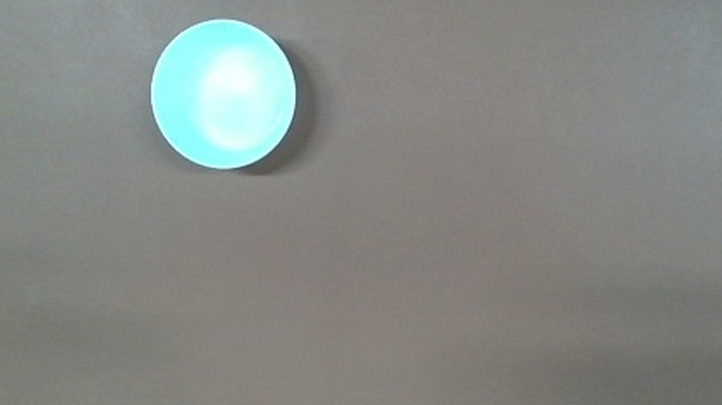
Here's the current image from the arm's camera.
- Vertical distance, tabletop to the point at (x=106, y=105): 0 mm
